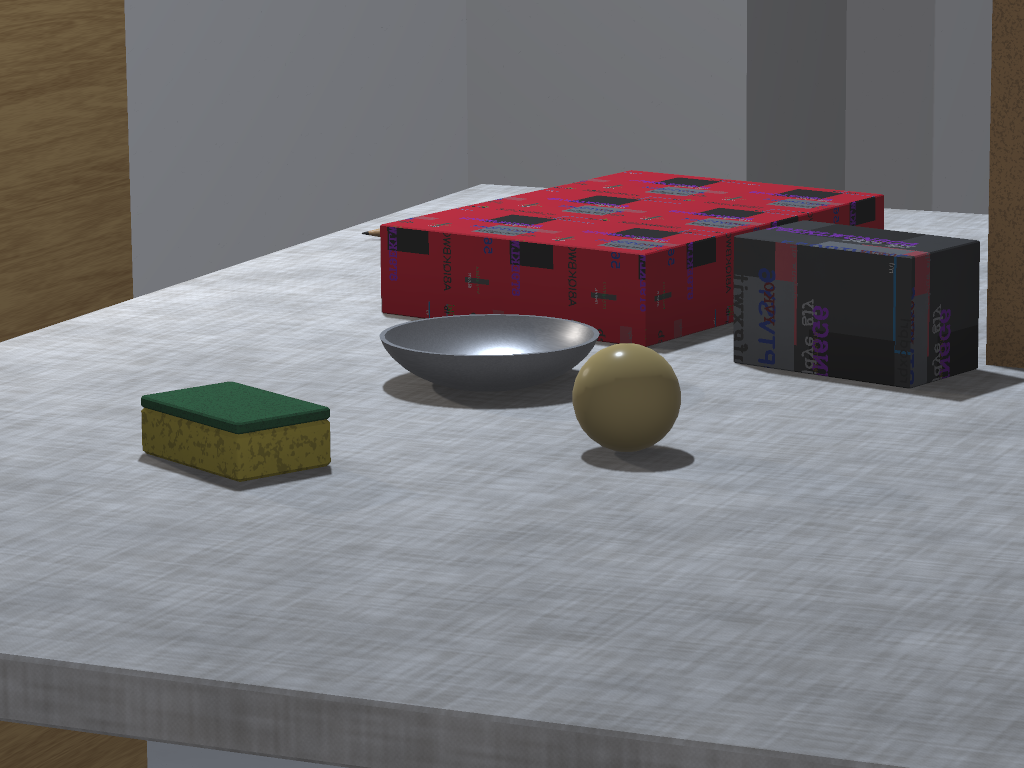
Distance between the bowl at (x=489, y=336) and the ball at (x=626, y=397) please Looks like 0.27 m.
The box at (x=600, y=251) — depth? Maybe 2.19 m.
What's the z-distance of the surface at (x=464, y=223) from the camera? Estimated at 2.29 m.
